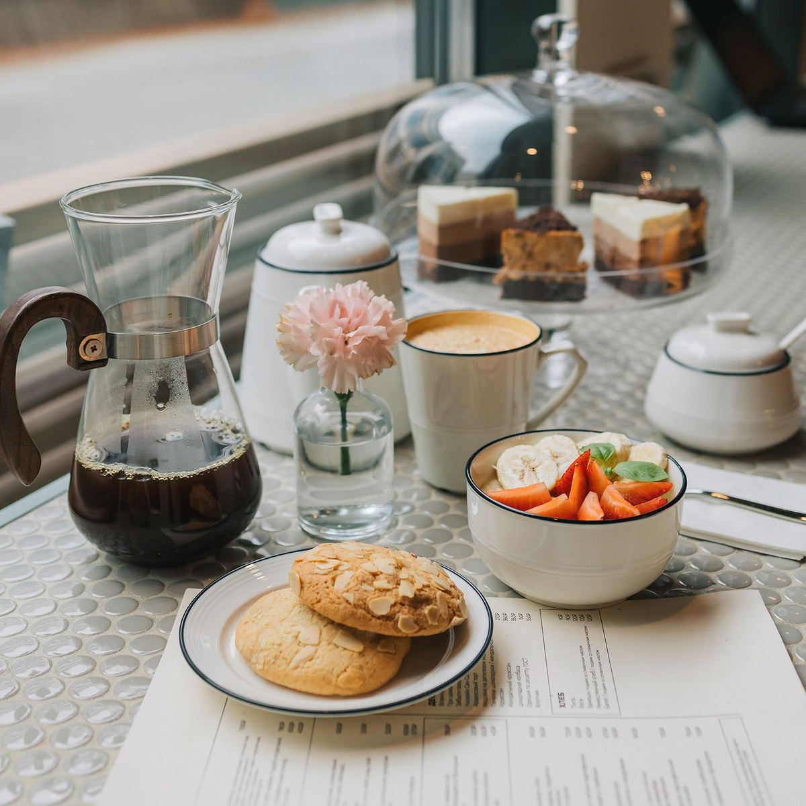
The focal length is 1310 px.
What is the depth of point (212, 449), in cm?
77.6
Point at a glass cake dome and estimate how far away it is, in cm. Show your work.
Location: (551, 186)
Edge pixels: (376, 176), (729, 201)
Size in the image = √((729 - 376)² + (201 - 176)²) = 354 px
Physical size ≈ 29.9 cm
Distance from the camera = focal length · physical size / size in the image = 1310 · 29.9 / 354 = 110.6 cm
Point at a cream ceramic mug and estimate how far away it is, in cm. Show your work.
Location: (473, 386)
Edge pixels: (415, 452), (532, 322)
Size in the image = √((532 - 415)² + (452 - 322)²) = 175 px
Physical size ≈ 11.5 cm
Distance from the camera = focal length · physical size / size in the image = 1310 · 11.5 / 175 = 86.1 cm
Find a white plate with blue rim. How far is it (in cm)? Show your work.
Location: (271, 696)
Edge pixels: (178, 633), (479, 660)
Size in the image = √((479 - 178)² + (660 - 633)²) = 302 px
Physical size ≈ 15.8 cm
Distance from the camera = focal length · physical size / size in the image = 1310 · 15.8 / 302 = 68.5 cm
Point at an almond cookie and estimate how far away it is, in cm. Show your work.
Location: (377, 589)
Edge pixels: (290, 569), (466, 608)
Size in the image = √((466 - 290)² + (608 - 569)²) = 180 px
Physical size ≈ 9.3 cm
Distance from the camera = focal length · physical size / size in the image = 1310 · 9.3 / 180 = 67.7 cm
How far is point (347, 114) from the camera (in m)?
1.40
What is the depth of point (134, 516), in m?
0.76
